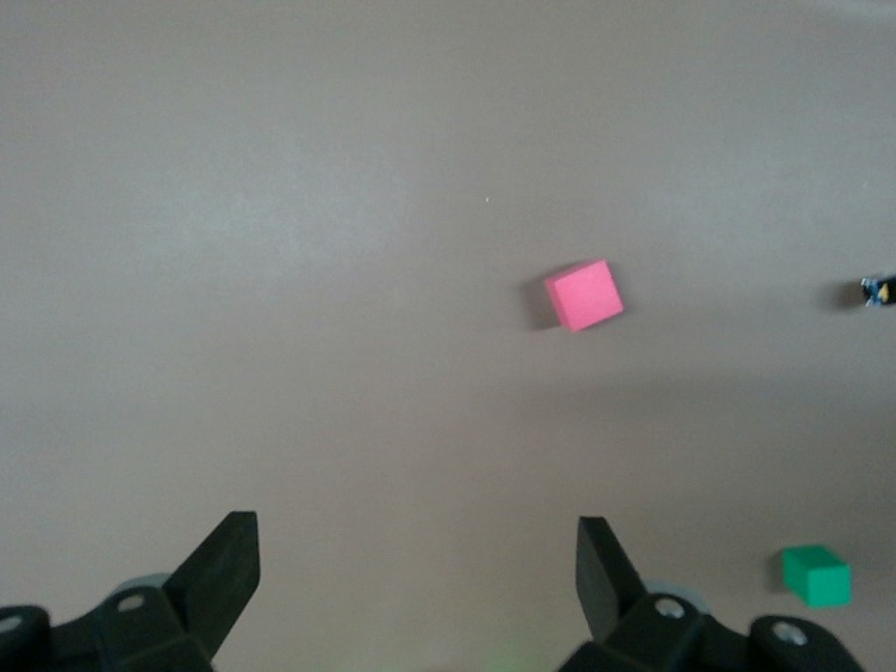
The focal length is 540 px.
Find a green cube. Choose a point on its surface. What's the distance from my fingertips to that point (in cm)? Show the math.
Where the fingertips would meet: at (418, 547), depth: about 16.4 cm
Green cube: at (816, 574), depth: about 63.8 cm
Ahead = object depth - fingertip depth = 63.8 - 16.4 = 47.4 cm
Right of the fingertips: about 44.3 cm
Down from the fingertips: about 21.4 cm
Straight-line distance = sqrt(ahead^2 + right^2 + down^2) = sqrt(47.4^2 + 44.3^2 + 21.4^2) = 68.3 cm
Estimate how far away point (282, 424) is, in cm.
66.0
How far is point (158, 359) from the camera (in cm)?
64.9
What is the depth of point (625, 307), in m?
0.637
